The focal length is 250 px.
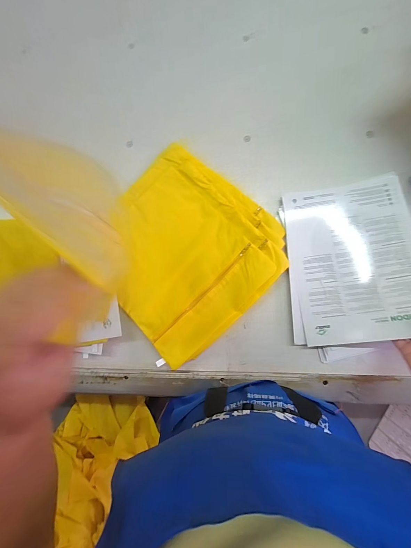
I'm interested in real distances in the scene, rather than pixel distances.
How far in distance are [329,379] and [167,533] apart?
0.402 meters

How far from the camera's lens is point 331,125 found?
51.4 centimetres

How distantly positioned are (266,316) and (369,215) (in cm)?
26.7

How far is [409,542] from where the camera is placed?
0.448ft

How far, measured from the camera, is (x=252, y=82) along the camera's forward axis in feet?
1.789

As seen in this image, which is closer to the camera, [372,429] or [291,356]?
[291,356]

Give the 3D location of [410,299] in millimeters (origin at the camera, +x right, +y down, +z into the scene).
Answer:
(334, 41, 407)

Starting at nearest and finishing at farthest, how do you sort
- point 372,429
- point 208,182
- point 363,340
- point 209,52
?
point 363,340 → point 208,182 → point 209,52 → point 372,429

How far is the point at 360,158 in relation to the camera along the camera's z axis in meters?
0.491

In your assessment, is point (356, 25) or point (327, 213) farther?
point (356, 25)

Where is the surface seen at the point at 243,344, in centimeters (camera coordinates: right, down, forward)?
(7.2, 13.3, 47.4)

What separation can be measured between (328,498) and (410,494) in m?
0.060

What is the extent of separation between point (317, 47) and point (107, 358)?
779mm

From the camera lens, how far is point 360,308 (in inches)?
17.09

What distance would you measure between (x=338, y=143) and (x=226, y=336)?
44.5 cm

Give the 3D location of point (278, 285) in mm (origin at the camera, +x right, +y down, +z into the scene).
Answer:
(139, 22, 475)

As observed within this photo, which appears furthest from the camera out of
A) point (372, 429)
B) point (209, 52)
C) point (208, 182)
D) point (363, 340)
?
point (372, 429)

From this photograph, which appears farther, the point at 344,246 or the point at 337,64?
the point at 337,64

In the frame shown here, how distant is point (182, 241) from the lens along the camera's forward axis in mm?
495

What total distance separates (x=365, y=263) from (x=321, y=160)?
221 mm

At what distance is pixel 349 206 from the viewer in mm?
470

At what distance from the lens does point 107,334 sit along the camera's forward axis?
46.9 cm

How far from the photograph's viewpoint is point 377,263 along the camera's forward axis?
443 mm
